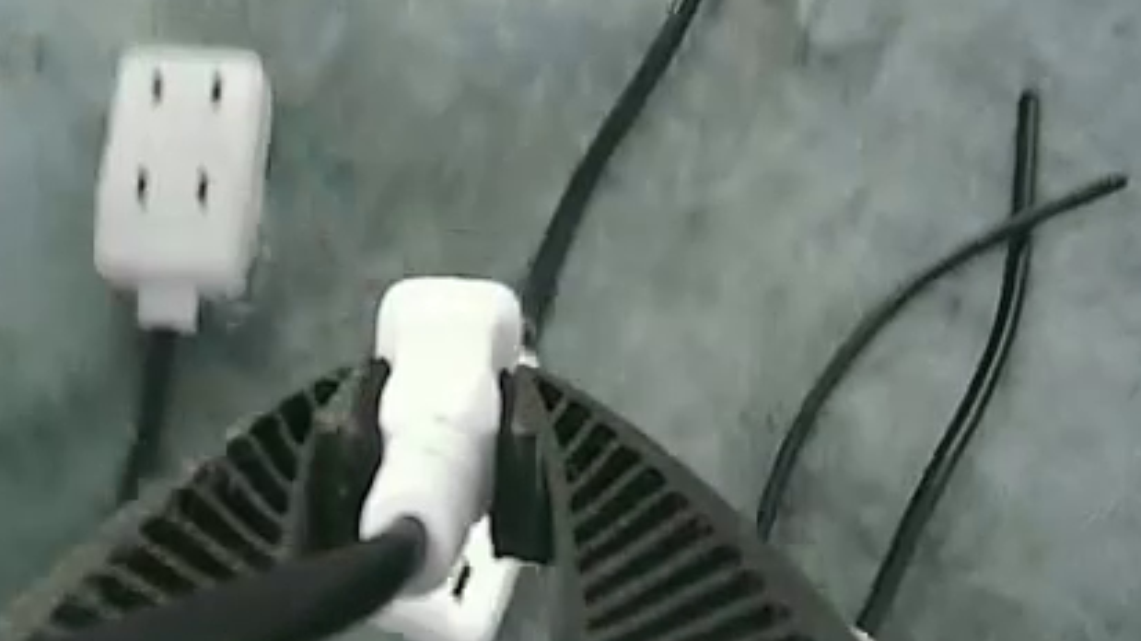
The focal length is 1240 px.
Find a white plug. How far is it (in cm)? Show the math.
Position in the image: (189, 139)
Opposite edges: (164, 327), (197, 47)
Size in pixels = sqrt((197 - 164)^2 + (327 - 47)^2) = 282 px
Actual size ≈ 5.7 cm
Depth = focal length * actual size / size in pixels = 1240 * 5.7 / 282 = 25.1 cm
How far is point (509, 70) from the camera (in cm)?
28.2
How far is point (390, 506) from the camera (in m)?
0.105
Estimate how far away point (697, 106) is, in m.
0.281
